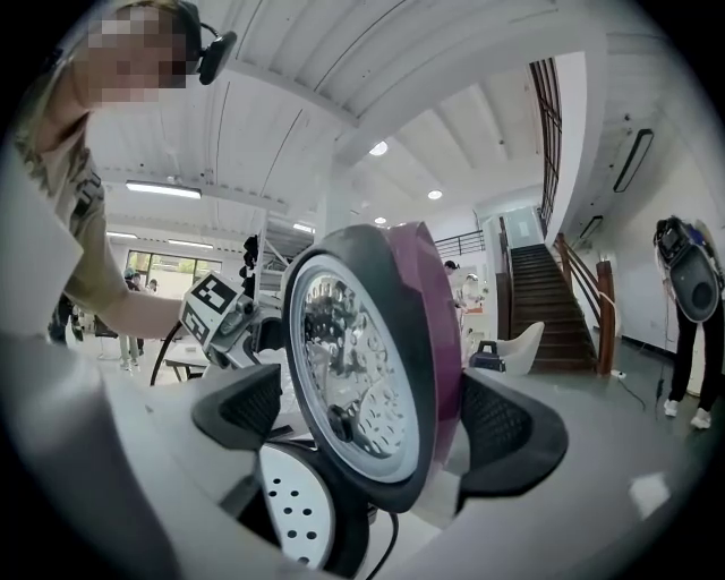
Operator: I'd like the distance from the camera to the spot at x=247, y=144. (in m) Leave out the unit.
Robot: 1.33
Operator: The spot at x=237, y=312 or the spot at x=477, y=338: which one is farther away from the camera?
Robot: spot at x=477, y=338
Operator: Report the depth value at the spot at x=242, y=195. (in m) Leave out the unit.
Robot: 2.14
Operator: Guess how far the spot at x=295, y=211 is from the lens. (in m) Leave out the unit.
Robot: 2.45
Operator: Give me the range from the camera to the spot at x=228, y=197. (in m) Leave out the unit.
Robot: 2.00
